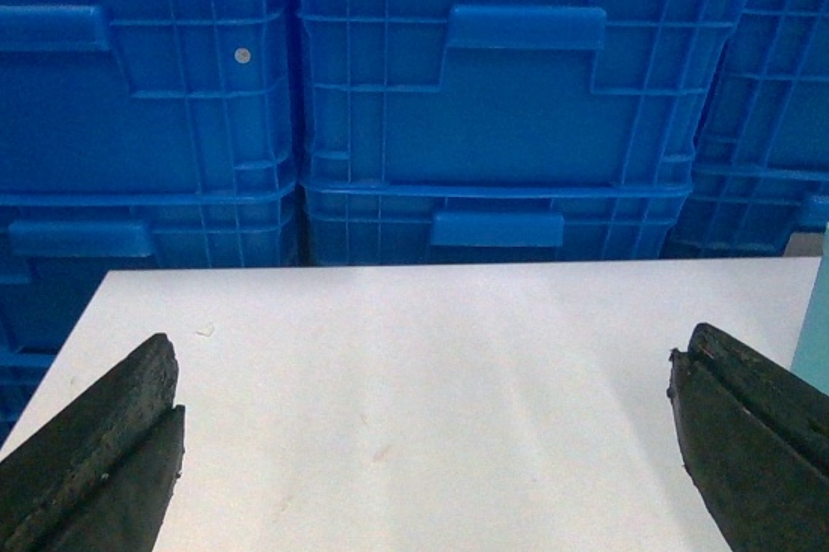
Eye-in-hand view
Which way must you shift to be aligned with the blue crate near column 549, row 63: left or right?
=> The blue crate near column 549, row 63? right.
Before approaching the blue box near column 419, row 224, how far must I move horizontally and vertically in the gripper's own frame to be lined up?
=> Aligning the claw with the blue box near column 419, row 224 in the gripper's own frame takes 0.028 m right and 0.183 m down.
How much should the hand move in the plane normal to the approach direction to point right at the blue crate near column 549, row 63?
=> In the tool frame, pointing the fingers straight at the blue crate near column 549, row 63 calls for a shift of 0.117 m right and 0.052 m down.
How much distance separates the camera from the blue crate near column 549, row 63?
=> 0.429 m.
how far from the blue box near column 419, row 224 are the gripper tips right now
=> The fingertips are 0.394 m from the blue box near column 419, row 224.
